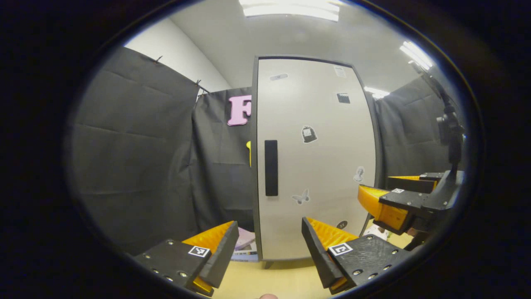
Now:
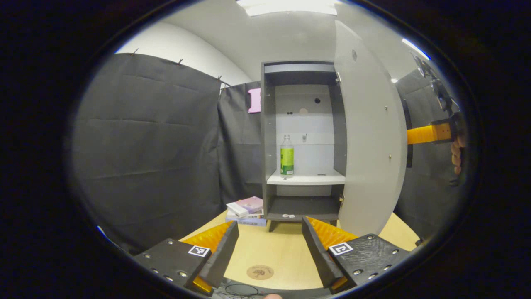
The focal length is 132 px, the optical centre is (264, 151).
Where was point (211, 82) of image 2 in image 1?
[188, 87]
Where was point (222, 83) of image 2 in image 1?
[200, 88]
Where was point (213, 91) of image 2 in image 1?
[188, 98]
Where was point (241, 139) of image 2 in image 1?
[218, 157]
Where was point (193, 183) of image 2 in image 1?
[163, 209]
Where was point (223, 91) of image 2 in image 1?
[201, 98]
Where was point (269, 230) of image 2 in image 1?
[265, 267]
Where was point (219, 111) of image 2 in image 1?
[193, 122]
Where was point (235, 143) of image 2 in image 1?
[211, 162]
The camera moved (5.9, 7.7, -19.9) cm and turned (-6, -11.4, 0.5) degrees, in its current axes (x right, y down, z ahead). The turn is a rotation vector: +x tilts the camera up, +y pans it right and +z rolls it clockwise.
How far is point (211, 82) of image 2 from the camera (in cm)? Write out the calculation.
Same point in image 1: (188, 87)
Lens distortion: too large to triangulate
Depth ≈ 126.3 cm
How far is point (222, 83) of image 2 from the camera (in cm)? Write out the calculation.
Same point in image 1: (200, 88)
Lens distortion: too large to triangulate
Depth ≈ 146.7 cm
